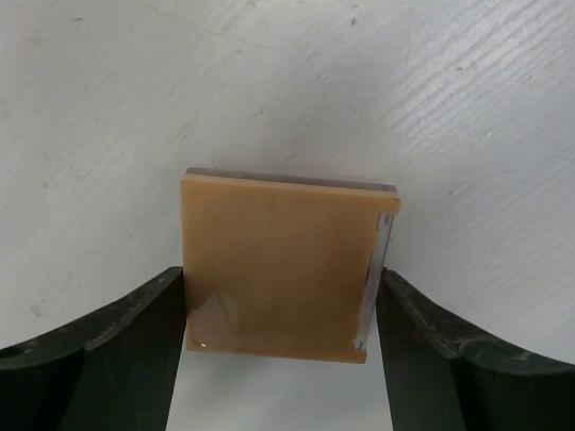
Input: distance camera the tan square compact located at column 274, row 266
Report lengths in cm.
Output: 13.8 cm
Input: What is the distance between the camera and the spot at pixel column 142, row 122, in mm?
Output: 139 mm
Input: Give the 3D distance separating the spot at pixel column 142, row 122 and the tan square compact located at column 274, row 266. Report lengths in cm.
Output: 6.4 cm
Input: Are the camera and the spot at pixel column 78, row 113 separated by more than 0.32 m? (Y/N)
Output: N
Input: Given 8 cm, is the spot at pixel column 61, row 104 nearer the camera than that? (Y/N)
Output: N
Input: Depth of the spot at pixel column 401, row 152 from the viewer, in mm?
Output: 138 mm
